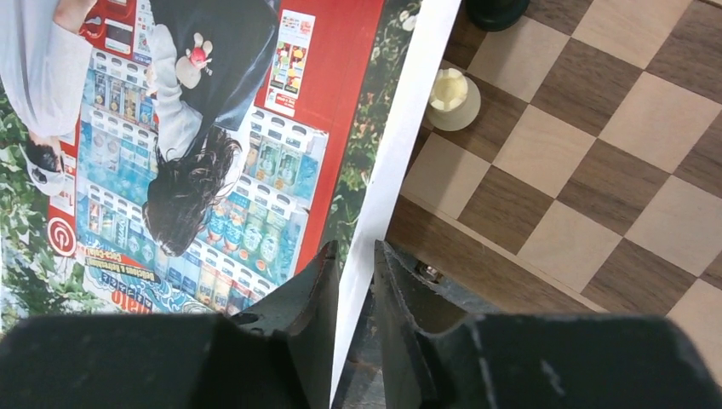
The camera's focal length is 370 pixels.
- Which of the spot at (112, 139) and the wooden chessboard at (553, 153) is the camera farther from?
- The spot at (112, 139)
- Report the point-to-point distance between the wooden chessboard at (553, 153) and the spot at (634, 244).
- 49 mm
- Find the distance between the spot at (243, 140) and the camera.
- 181 mm
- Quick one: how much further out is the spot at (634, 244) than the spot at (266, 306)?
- 68 mm
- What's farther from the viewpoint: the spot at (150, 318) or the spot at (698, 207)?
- The spot at (698, 207)
